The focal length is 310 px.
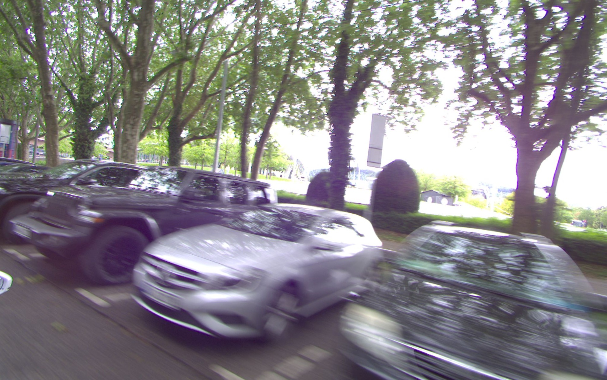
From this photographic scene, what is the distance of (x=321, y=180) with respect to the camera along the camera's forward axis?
17984mm

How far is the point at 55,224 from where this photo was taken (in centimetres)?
429

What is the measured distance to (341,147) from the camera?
49.8 feet

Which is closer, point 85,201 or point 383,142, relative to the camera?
point 85,201

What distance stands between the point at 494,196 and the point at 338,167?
45.9 m

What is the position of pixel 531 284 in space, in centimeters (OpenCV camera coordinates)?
(248, 90, 342)

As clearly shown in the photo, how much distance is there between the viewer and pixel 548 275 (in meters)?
3.34

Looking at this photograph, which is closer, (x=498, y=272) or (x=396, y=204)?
(x=498, y=272)

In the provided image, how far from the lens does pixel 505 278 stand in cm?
355

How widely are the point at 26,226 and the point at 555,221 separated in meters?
8.17

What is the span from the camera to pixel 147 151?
56.3 m

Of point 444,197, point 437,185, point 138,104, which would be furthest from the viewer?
point 437,185

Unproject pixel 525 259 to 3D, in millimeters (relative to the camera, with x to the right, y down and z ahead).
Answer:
(2433, 649, 3436)

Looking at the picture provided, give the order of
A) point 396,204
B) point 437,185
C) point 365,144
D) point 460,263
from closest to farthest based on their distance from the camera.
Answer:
point 460,263 < point 365,144 < point 396,204 < point 437,185

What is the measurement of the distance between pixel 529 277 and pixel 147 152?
207ft

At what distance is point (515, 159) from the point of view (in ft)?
37.8

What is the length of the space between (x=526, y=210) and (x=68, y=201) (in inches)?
521

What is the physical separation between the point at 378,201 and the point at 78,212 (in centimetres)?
1343

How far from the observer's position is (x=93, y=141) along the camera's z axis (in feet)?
99.2

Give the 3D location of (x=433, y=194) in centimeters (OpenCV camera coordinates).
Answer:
(2658, -72, 6424)

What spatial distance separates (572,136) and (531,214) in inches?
286

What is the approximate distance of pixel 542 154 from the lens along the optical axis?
38.4ft

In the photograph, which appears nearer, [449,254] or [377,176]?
[449,254]
